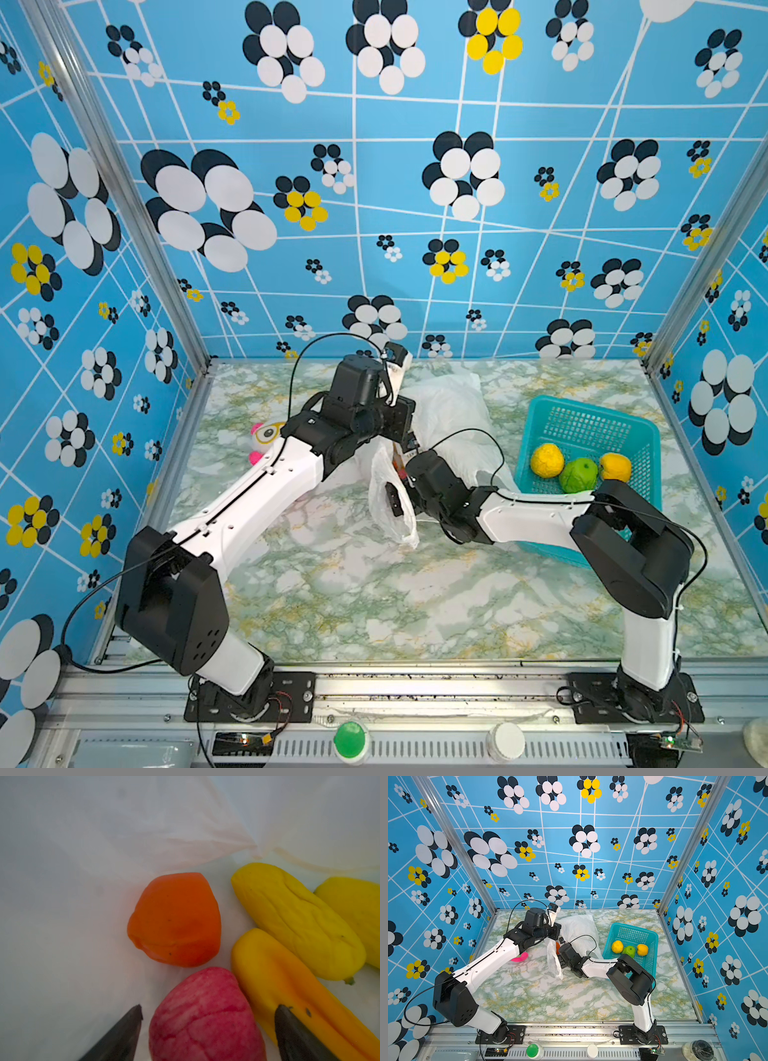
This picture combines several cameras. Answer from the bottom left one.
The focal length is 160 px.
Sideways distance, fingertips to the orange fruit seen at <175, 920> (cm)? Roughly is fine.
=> 2 to the left
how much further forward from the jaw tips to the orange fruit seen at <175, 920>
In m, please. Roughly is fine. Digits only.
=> 0.04
